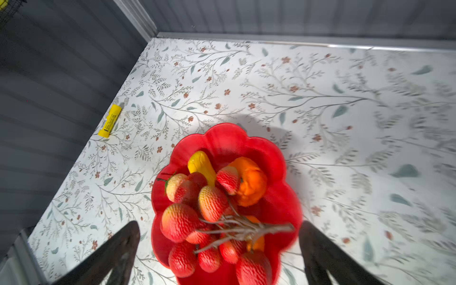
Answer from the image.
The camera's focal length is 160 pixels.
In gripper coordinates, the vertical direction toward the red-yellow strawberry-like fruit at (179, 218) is down.
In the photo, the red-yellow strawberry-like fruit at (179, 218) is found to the left of the gripper.
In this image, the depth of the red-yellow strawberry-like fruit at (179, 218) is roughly 176 mm.
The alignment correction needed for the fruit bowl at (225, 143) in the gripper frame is 14 mm to the right and 58 mm down.
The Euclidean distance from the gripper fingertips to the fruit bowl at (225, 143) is 218 mm.
